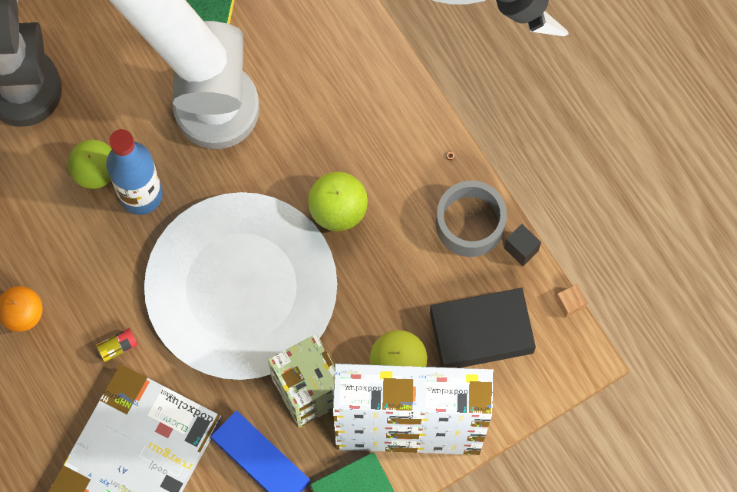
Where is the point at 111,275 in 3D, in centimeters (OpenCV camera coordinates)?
(-34.6, 4.0, 279.3)

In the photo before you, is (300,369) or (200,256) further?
(200,256)

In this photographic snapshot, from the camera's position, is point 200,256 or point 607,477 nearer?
point 200,256

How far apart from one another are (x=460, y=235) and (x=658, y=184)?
1002mm

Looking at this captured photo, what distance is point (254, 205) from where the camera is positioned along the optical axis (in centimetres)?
280.6

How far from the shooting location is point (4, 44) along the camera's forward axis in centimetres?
248.8

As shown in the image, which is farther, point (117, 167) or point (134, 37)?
point (134, 37)

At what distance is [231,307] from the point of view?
9.111 feet

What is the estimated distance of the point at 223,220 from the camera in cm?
280.3

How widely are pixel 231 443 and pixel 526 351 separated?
1.334ft

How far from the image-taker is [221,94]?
2.653m

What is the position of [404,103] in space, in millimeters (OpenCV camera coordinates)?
(50, -196, 2858)

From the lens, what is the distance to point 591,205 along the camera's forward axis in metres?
3.712

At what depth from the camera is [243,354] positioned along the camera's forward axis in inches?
108.41

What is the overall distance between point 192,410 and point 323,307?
22.3 cm

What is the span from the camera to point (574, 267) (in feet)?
12.079

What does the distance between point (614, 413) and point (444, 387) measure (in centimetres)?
120.7
